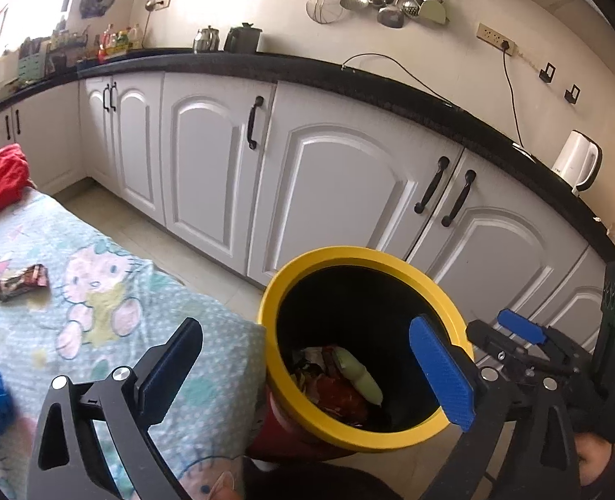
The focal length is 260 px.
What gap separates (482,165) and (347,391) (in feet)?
1.547

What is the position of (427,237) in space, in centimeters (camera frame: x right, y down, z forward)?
(25.2, -2.6, 49.5)

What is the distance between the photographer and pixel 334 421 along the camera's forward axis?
17.9cm

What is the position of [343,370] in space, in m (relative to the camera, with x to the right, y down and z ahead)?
(0.060, 0.196, 0.380)

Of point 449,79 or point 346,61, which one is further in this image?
point 346,61

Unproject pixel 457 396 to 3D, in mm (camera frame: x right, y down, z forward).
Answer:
(51, 49, 65)

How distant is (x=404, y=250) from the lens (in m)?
0.535

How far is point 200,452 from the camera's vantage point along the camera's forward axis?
0.105m

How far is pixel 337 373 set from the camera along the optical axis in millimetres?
388

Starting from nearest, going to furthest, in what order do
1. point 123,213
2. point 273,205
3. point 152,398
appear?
1. point 152,398
2. point 273,205
3. point 123,213

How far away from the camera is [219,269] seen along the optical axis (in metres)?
0.931

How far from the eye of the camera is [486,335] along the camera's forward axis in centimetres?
14.0

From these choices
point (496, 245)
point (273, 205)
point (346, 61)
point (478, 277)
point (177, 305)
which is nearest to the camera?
point (177, 305)

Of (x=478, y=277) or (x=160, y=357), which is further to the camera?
(x=478, y=277)

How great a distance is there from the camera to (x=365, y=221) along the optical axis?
54.0 cm

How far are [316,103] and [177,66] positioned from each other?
0.416 meters

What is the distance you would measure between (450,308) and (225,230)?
2.103ft

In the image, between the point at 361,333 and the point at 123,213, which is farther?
the point at 123,213

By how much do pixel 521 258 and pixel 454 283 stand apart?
0.579ft

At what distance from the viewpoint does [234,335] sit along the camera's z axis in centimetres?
17.4

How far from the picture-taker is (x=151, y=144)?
0.689 m

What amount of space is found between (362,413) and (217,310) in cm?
35.7

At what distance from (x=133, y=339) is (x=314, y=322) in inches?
11.97
